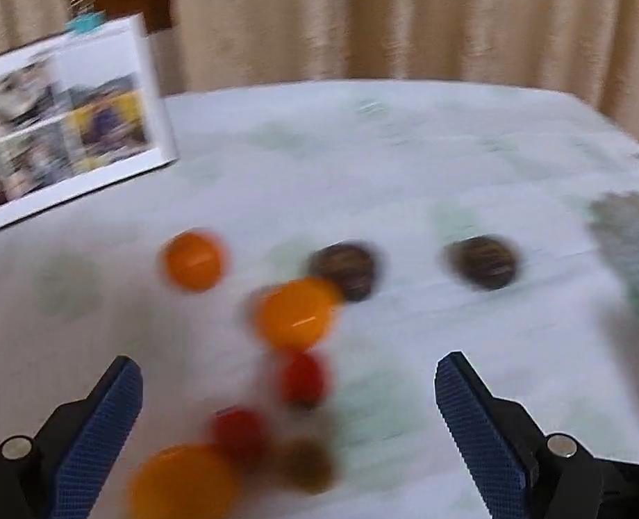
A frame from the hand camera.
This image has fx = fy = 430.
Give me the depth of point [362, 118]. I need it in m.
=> Around 0.438 metres.
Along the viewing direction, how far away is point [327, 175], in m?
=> About 0.354 metres.
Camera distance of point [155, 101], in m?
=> 0.340 metres, roughly.
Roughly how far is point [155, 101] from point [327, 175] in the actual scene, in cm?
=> Just about 16.7 centimetres.
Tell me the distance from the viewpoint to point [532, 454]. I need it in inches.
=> Its depth is about 2.8 inches.
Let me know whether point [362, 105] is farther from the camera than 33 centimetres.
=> Yes
